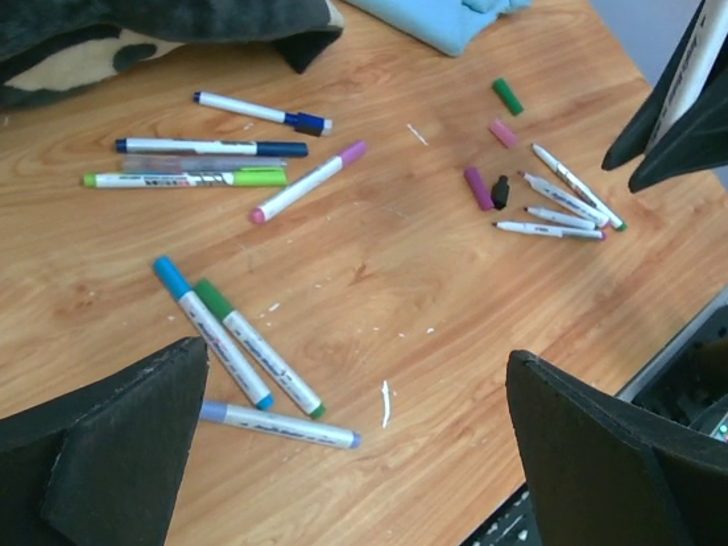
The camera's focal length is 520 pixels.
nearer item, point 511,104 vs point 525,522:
Point 525,522.
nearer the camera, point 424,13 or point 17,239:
Point 17,239.
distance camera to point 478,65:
21.6 inches.
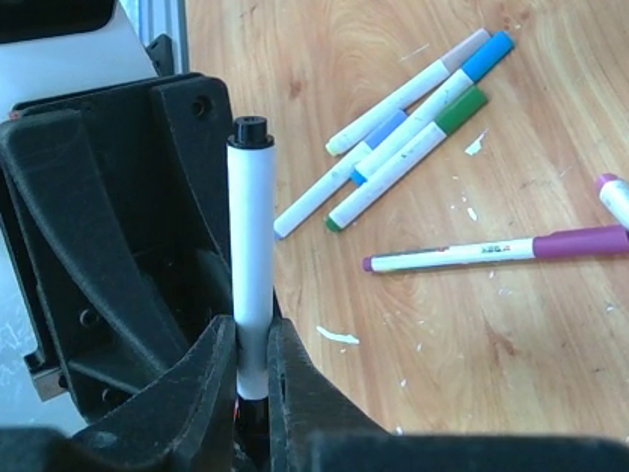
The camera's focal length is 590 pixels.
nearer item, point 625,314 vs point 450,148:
Point 625,314.
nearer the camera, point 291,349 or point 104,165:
Point 291,349.
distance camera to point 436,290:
12.9 inches.
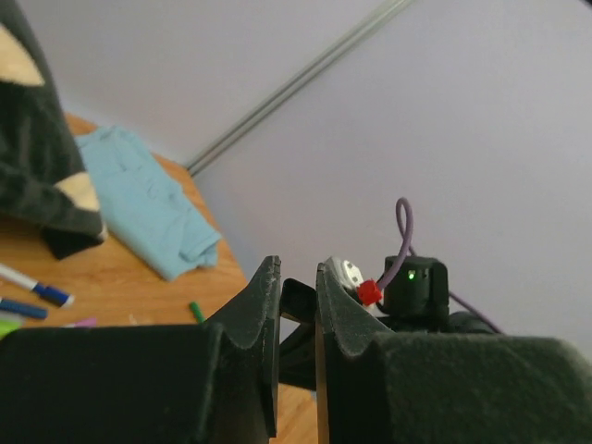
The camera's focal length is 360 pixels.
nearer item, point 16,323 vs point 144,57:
Point 16,323.
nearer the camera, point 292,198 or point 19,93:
Point 19,93.
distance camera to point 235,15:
26.2 inches.
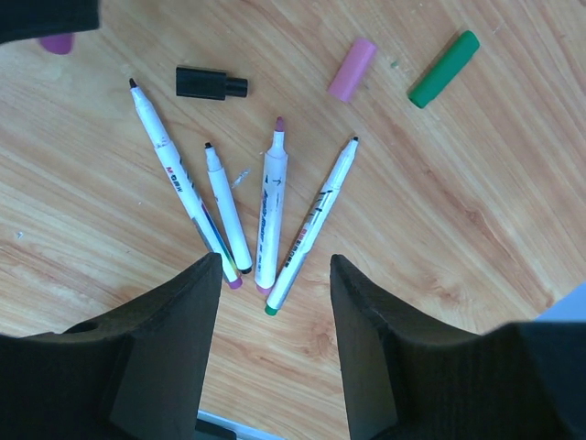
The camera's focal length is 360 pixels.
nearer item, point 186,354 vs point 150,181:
Point 186,354.
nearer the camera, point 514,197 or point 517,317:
Point 514,197.
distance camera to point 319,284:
9.9 inches.
